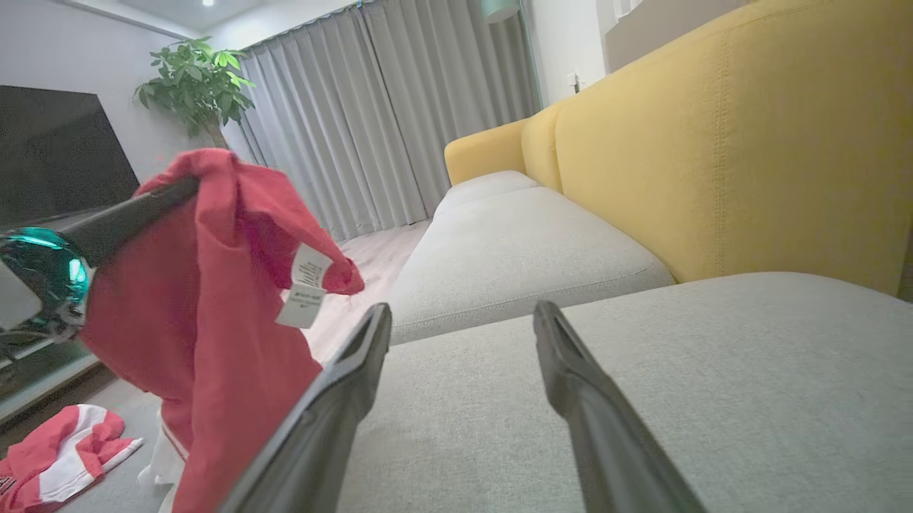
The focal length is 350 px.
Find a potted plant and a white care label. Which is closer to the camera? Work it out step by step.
Potted plant: pixel (192, 86), depth ≈ 259.4 cm
White care label: pixel (303, 291), depth ≈ 24.6 cm
Compare the depths: 24.6 < 259.4
Closer: white care label
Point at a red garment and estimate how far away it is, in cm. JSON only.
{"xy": [213, 320], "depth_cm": 21.6}
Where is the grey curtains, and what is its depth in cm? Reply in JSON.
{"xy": [371, 122], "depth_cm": 342.1}
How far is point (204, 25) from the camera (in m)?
3.147
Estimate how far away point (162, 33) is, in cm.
279.4
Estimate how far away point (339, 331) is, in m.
1.539
